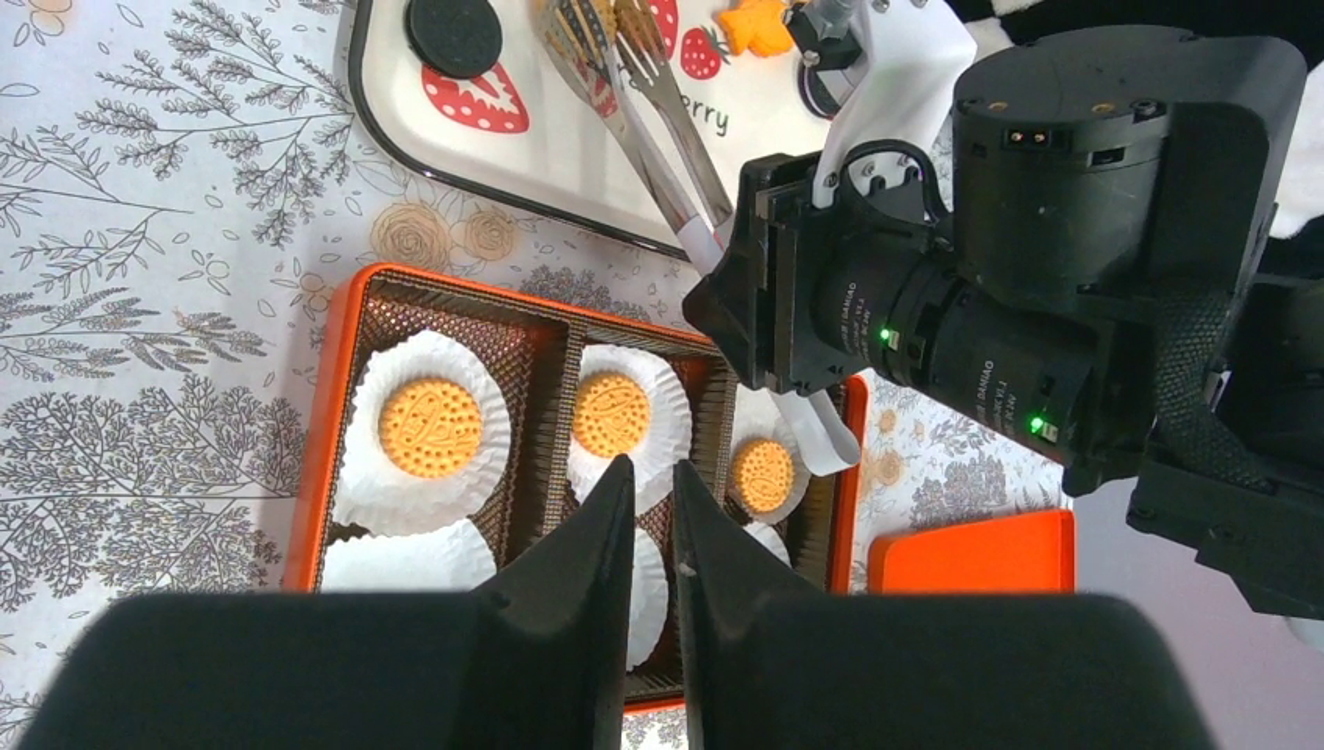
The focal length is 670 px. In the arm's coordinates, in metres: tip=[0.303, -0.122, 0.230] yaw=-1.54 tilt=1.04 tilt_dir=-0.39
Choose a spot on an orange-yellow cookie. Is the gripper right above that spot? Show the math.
Orange-yellow cookie: pixel (428, 427)
Spot straight below the gripper: (408, 432)
Gap right in the image ≈ 0.009 m
Gap up in the image ≈ 0.003 m
Image right, in the arm's axes = (cos(yaw), sin(yaw)) = (cos(-1.54), sin(-1.54)) = (0.031, -1.000)
Image up, in the arm's axes = (-sin(yaw), cos(yaw)) = (1.000, 0.031)
Move = gap right × image right + gap up × image up = 0.009 × (0.031, -1.000) + 0.003 × (1.000, 0.031) = (0.003, -0.009) m
Target = tip + move = (0.303, -0.122) + (0.003, -0.009) = (0.306, -0.131) m
Length of the move = √(0.003² + (-0.009)²) = 0.009 m
Lined up (within 0.02 m)? 0.009 < 0.02, so yes
